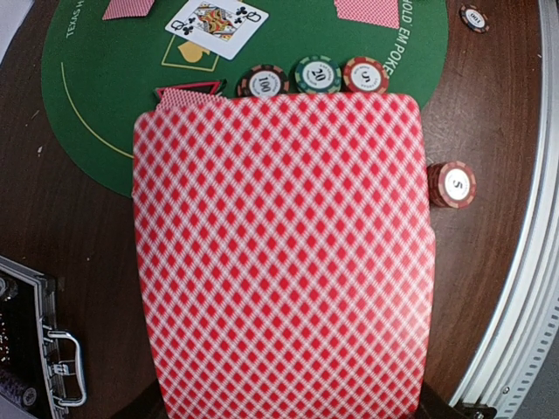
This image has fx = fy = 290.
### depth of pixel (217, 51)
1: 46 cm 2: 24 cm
2

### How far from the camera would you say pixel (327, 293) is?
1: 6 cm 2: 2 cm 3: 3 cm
1

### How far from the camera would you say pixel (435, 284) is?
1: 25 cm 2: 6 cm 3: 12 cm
1

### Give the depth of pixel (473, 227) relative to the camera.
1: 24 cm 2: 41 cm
1

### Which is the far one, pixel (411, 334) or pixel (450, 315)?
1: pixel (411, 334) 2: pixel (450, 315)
2

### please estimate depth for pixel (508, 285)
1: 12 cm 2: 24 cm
2

